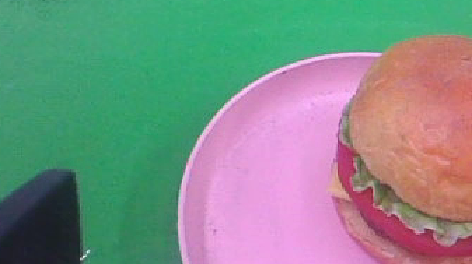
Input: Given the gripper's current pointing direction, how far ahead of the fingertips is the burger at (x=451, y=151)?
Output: 14.2 centimeters
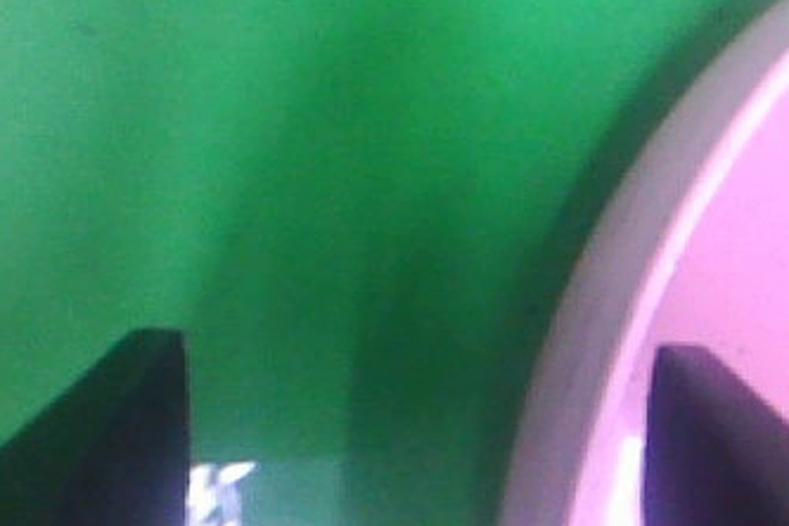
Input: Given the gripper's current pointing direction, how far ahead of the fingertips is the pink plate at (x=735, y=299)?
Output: 4.2 centimeters
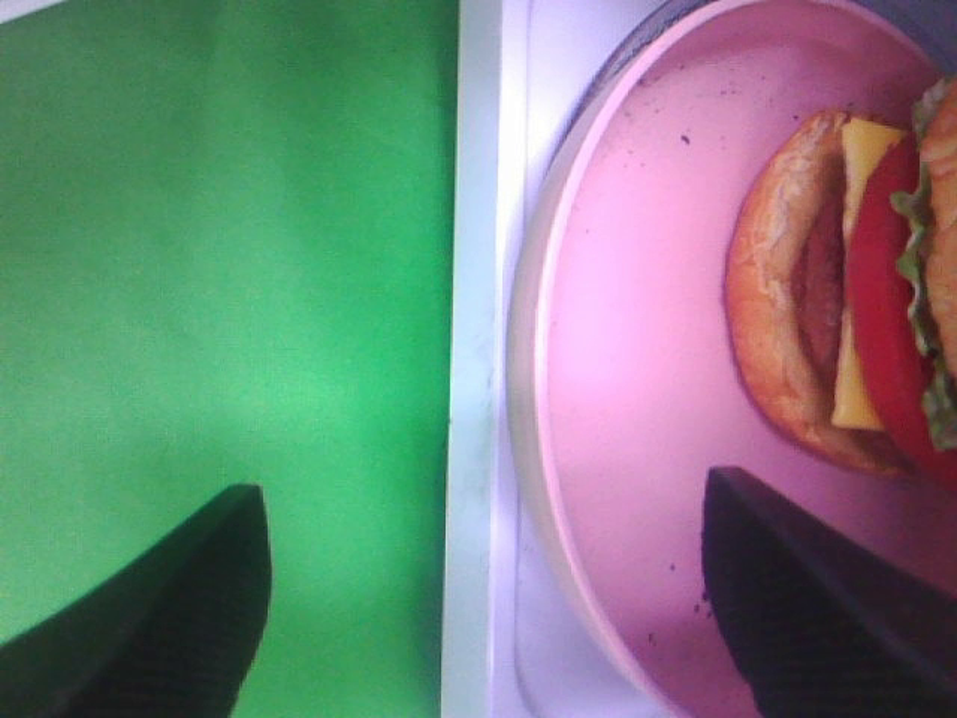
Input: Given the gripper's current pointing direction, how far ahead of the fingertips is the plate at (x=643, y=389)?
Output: 9.7 centimeters
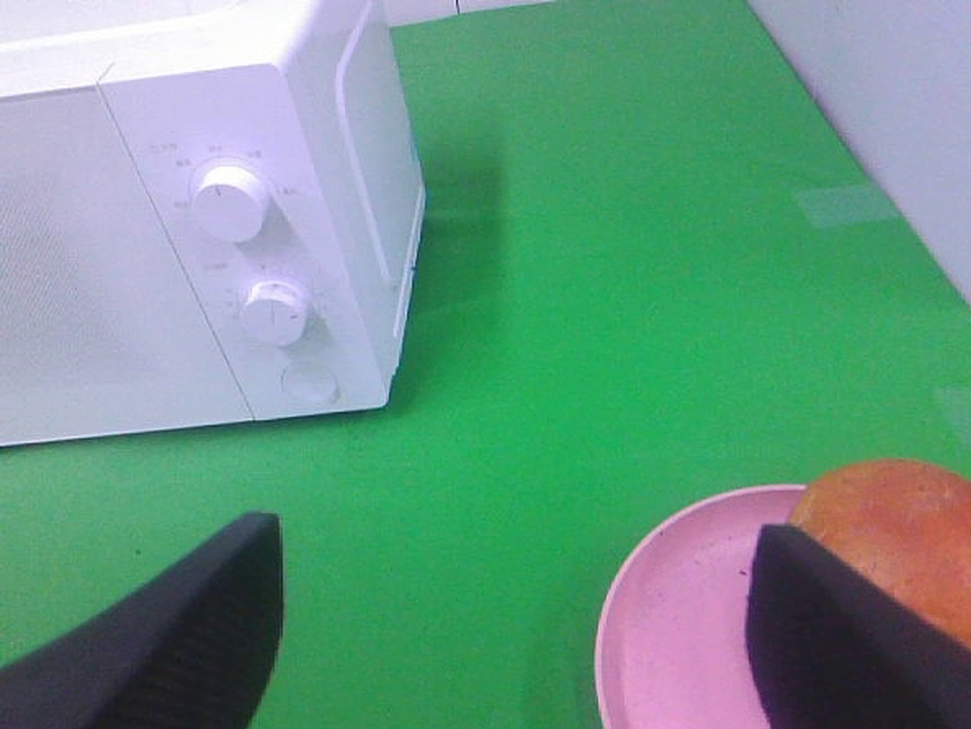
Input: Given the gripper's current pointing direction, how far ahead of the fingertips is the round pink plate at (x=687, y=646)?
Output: 21.7 centimeters
